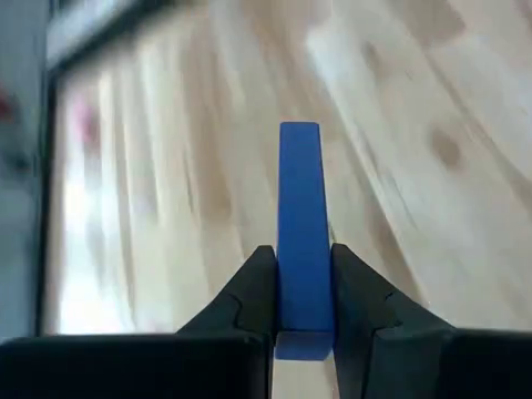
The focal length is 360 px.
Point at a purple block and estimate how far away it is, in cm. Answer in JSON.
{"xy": [302, 190], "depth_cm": 11.2}
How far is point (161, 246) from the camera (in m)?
0.392
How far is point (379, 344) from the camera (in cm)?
5.8
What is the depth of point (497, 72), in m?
0.289
